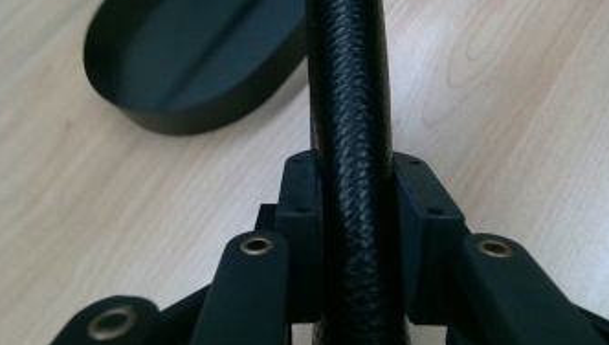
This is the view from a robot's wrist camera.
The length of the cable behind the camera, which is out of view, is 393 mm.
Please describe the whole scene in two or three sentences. A black mechanical gripper with brass-coloured rings at its joints is seen from above, with its two jaws on either side of a long, dark, textured object. Behind it, a shallow black container with rounded ends lies on a pale wood-grain surface. The container is only partly in view at the top of the image.
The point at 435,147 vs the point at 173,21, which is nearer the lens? the point at 435,147
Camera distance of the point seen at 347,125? around 10 centimetres
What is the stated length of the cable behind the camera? The stated length of the cable is 393 mm.
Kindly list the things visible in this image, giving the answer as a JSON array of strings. ["black gripper with two jaws", "long dark textured object", "shallow black container with rounded ends", "light wood-grain surface"]
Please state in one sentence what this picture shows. The picture shows a black gripper around a dark, textured, rod-like object above a light wood-grain surface, with a shallow black container nearby.
